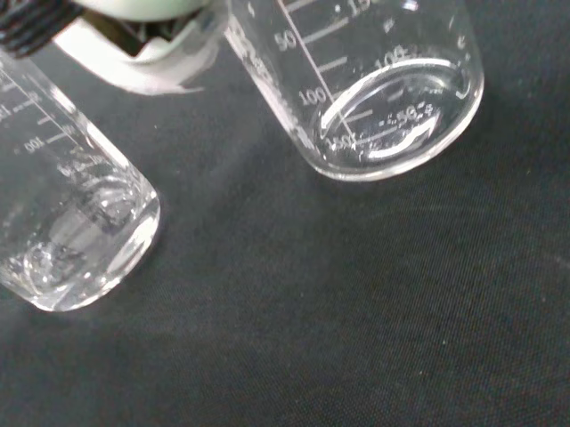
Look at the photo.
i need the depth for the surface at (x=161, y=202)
22.1 centimetres.
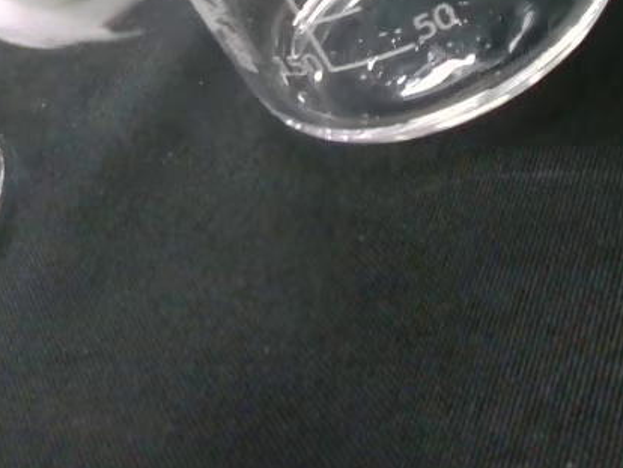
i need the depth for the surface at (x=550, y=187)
12.5 centimetres.
